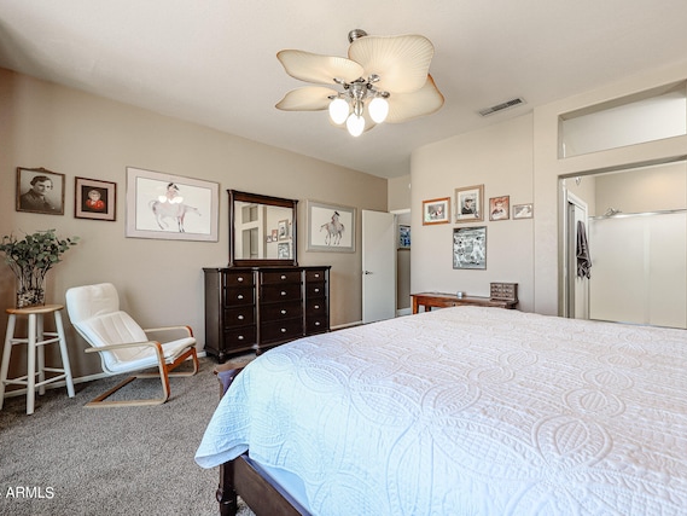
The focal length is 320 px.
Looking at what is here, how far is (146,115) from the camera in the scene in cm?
339

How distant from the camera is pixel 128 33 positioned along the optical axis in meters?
2.24

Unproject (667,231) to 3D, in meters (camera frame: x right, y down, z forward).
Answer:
(4.36, -0.36, 4.21)

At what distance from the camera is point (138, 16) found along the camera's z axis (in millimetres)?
2091

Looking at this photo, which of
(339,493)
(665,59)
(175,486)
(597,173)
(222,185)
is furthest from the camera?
(222,185)

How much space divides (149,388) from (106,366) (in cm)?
44

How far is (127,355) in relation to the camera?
275 centimetres

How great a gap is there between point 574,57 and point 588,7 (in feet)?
1.83

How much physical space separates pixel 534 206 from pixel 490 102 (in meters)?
1.15

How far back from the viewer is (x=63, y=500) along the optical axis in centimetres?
156

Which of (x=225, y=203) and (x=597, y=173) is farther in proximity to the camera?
(x=225, y=203)

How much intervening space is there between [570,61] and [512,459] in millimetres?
3044

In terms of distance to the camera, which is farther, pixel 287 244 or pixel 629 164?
pixel 287 244

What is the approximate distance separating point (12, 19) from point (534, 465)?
349 centimetres

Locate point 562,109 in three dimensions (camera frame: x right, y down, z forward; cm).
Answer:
(214, -145, 308)

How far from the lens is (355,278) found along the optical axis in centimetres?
534

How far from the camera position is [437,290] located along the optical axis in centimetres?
426

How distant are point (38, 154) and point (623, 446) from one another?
404cm

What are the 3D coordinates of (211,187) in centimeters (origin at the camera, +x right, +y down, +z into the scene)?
(-152, -81, 380)

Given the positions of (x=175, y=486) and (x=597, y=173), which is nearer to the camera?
(x=175, y=486)

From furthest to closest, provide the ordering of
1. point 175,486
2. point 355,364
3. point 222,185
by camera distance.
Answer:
point 222,185 > point 175,486 > point 355,364

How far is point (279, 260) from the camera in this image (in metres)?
4.37

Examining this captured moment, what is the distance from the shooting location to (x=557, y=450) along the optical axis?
62 cm
